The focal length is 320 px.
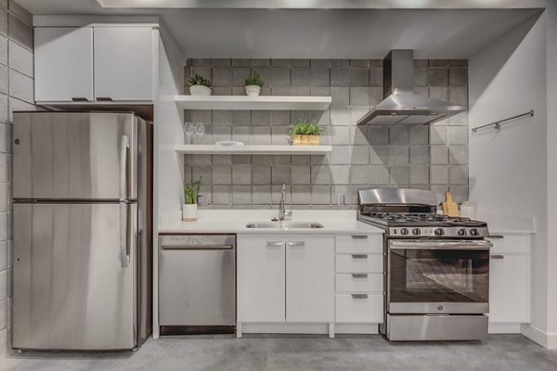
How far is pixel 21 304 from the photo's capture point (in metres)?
2.19

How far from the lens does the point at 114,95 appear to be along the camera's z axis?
242 centimetres

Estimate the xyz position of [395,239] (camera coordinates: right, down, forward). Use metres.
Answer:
(0.88, 0.41, 2.39)

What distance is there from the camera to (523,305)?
2.47 metres

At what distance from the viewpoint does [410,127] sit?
3219mm

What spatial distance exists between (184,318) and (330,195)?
5.66 feet

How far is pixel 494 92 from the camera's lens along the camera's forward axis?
285 cm

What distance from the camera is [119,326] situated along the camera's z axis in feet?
7.23

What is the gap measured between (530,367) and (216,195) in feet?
9.03

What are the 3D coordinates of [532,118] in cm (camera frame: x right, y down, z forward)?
(196, -52, 244)

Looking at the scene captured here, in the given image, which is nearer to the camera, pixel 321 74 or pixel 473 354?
pixel 473 354

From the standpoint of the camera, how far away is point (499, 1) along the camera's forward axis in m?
2.31

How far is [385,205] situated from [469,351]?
1333mm

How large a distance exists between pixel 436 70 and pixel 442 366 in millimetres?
2666

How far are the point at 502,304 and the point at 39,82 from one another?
13.1 ft

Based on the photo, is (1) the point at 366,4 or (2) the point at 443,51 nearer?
(1) the point at 366,4

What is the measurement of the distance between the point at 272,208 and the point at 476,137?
2.12 meters

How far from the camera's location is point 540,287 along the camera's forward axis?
2.39 meters

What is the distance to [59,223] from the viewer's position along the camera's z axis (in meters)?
2.17

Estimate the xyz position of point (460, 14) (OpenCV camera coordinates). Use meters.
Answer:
(1.37, -1.29, 2.37)
